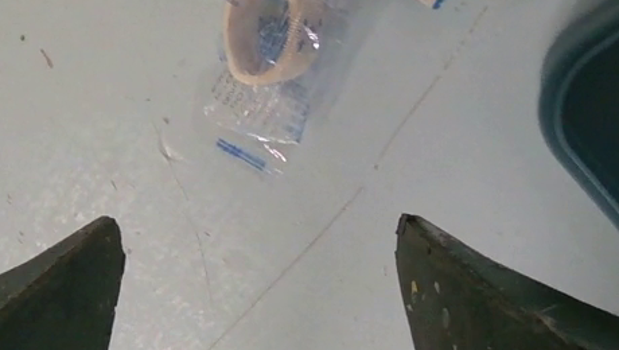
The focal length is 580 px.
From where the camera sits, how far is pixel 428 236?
12.9 cm

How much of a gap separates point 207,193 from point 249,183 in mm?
17

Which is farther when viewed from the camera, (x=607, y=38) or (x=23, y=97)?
(x=23, y=97)

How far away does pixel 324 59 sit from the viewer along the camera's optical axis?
0.188 metres

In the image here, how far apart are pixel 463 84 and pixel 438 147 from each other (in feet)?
0.075

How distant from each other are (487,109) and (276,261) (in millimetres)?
97

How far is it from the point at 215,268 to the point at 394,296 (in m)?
0.071

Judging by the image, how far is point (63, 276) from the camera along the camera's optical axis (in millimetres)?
102

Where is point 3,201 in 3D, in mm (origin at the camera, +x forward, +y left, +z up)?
(235, 130, -11)

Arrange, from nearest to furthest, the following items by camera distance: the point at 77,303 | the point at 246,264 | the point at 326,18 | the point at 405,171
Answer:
1. the point at 77,303
2. the point at 326,18
3. the point at 405,171
4. the point at 246,264

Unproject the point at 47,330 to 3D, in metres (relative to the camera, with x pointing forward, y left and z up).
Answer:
(0.094, 0.044, -0.026)

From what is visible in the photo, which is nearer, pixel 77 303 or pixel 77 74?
pixel 77 303

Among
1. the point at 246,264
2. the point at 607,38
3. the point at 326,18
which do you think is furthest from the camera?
the point at 246,264

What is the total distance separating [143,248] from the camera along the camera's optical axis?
23.5cm

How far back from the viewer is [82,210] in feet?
0.757

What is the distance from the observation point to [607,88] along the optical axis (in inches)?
6.93

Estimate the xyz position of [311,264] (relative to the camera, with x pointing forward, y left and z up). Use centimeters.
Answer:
(22.6, 0.0, -3.4)

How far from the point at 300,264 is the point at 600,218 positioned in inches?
4.13

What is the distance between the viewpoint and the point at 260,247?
0.226m

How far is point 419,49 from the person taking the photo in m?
0.182

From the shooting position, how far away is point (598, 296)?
8.38 inches

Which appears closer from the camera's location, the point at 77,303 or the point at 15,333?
the point at 15,333
